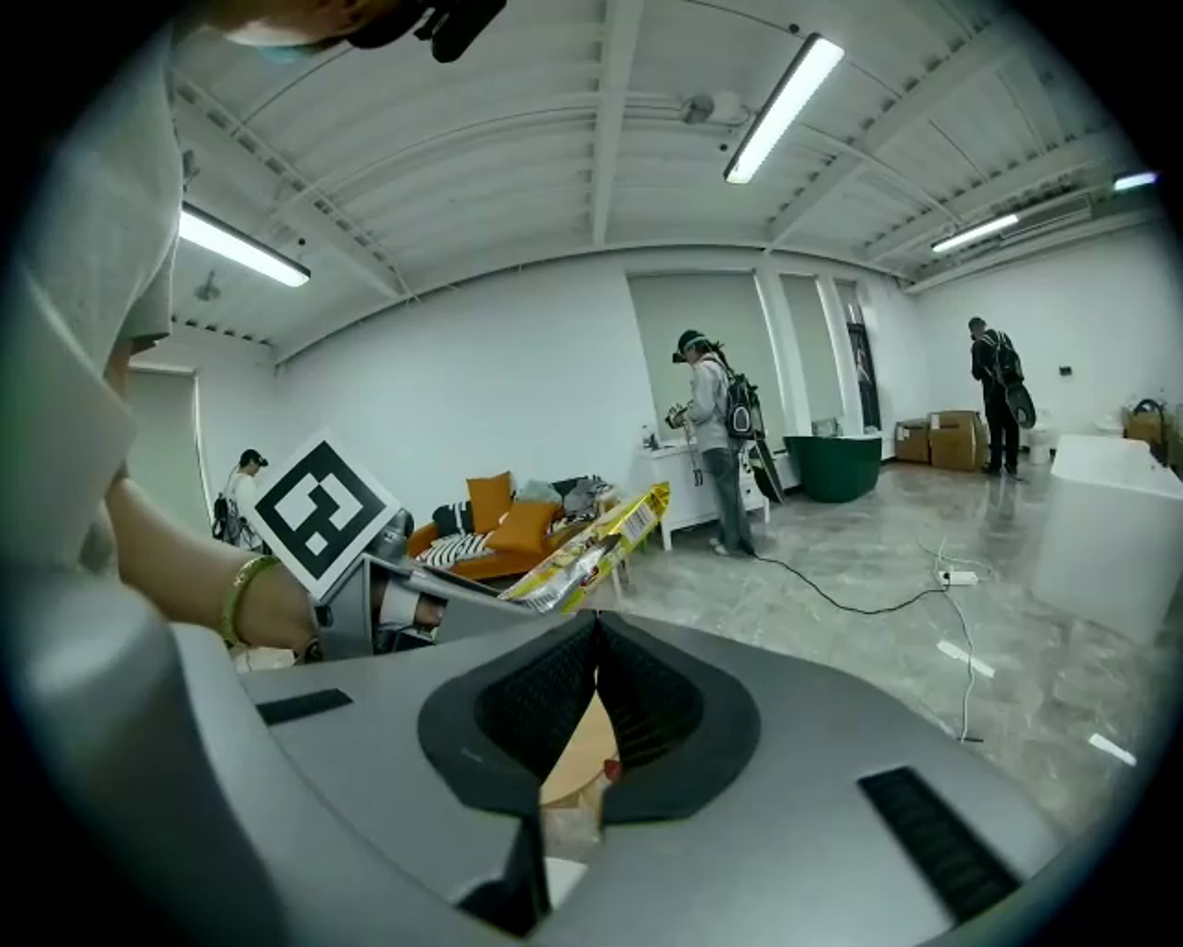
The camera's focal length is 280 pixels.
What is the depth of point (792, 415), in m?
2.610
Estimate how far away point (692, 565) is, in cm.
180.6
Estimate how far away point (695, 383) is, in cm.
159.7
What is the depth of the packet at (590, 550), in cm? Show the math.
True span ~ 4.2 cm
Edge pixels: (578, 534), (610, 575)
Span in the image = sqrt((610 - 578)**2 + (575 - 534)**2) = 52 px
Distance = focal length * true span / span in the image = 280 * 4.2 / 52 = 22.6 cm
